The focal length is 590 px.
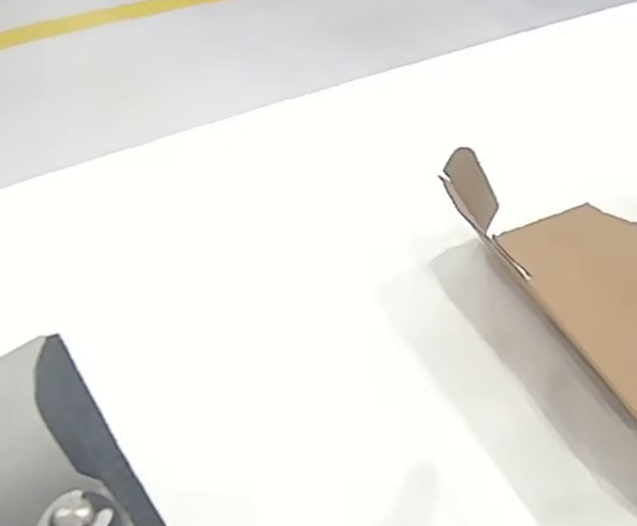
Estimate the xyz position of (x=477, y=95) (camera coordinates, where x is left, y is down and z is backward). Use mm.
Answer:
(-126, -133, -477)

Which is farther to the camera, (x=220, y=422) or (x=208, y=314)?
(x=208, y=314)

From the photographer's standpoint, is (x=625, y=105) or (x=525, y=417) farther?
(x=625, y=105)

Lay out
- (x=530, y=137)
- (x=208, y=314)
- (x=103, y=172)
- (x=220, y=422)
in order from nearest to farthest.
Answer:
1. (x=220, y=422)
2. (x=208, y=314)
3. (x=103, y=172)
4. (x=530, y=137)

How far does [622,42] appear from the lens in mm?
568

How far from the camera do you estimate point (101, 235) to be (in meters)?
0.350

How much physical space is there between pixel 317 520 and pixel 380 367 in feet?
0.276

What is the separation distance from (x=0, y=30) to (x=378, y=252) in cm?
184.9

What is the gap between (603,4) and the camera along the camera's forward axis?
2.182 meters

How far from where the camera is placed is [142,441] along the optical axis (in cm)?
26.2

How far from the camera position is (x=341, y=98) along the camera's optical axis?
1.508ft

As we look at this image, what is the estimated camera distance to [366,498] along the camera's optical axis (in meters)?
0.245

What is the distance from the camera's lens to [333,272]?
336mm

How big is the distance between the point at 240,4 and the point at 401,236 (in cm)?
183.8

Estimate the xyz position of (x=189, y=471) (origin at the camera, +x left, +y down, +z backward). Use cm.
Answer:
(5.5, 8.8, -25.2)

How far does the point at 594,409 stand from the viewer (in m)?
0.280

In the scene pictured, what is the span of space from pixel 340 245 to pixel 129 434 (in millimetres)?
155

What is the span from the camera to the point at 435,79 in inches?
19.30

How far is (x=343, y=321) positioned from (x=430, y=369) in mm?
52

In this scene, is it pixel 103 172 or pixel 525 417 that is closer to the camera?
pixel 525 417

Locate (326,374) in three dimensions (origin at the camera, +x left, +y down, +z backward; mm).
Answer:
(-4, 54, -289)

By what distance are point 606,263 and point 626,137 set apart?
238mm

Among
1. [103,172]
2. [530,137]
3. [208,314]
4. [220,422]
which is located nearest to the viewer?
[220,422]
